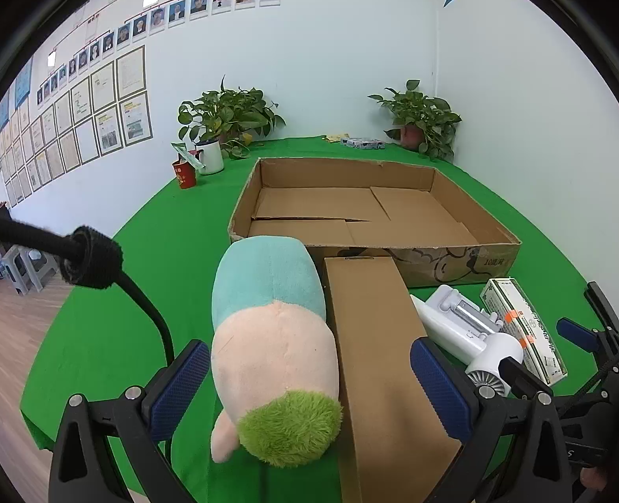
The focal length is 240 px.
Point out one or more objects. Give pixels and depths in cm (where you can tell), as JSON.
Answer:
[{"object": "long brown carton", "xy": [380, 351], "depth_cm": 17.8}, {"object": "plush toy", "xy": [270, 351], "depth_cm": 13.2}, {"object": "white mug", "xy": [209, 156], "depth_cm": 72.1}, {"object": "small printed pack", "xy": [362, 144], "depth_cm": 105.5}, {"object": "black cable", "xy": [92, 260]}, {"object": "red cup", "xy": [186, 173], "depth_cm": 65.3}]

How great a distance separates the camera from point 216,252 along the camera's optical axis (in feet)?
1.275

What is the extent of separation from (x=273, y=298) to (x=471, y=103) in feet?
4.116

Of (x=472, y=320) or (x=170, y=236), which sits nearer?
(x=472, y=320)

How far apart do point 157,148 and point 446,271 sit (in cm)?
160.3

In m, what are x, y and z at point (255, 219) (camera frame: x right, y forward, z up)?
(-0.106, 0.463, 0.062)

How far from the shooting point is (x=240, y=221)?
35.6 centimetres

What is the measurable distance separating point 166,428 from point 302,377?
0.275 ft

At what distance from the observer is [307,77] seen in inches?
41.96

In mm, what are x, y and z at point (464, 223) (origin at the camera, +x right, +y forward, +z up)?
(363, 485, 73)

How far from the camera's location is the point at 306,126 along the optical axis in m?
1.244

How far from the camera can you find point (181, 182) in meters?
0.658

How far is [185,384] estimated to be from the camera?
0.075 m

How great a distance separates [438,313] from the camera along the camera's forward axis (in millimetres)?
241

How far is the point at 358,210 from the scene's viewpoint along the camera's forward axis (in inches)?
19.93

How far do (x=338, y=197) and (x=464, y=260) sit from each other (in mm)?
333

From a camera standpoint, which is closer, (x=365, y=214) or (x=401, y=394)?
(x=401, y=394)

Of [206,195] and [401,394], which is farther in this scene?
[206,195]
